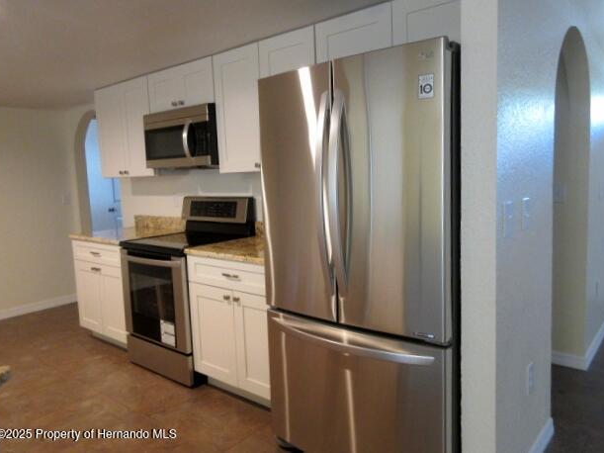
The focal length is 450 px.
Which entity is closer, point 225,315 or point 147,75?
point 225,315

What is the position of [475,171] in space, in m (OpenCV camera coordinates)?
(0.58, -0.18, 1.52)

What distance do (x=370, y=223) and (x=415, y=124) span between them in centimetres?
39

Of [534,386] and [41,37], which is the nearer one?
[534,386]

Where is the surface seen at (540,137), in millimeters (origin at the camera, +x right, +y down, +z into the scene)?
(1015, -377, 1933)

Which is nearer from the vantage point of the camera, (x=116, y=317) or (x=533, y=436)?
(x=533, y=436)

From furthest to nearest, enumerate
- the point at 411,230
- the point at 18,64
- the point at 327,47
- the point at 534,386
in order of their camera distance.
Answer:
the point at 18,64 → the point at 327,47 → the point at 534,386 → the point at 411,230

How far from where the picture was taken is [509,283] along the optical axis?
1650 millimetres

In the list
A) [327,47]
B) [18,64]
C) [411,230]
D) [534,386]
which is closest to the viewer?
[411,230]

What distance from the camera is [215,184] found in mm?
3627

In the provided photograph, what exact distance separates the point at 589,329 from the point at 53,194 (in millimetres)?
5270

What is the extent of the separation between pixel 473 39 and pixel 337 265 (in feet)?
3.04

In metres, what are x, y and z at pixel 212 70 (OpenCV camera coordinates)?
(-0.61, -1.06, 3.08)

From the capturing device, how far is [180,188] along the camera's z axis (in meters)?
3.92

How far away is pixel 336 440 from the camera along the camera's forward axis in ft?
6.32

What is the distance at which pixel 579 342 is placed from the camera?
2946mm

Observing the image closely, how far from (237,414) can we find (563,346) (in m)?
2.16

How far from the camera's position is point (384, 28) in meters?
2.23

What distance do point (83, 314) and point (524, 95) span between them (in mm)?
3780

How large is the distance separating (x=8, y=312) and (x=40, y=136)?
1.91m

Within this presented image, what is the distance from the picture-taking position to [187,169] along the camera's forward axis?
3809 millimetres

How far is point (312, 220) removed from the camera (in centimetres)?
188

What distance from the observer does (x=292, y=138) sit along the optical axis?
193cm
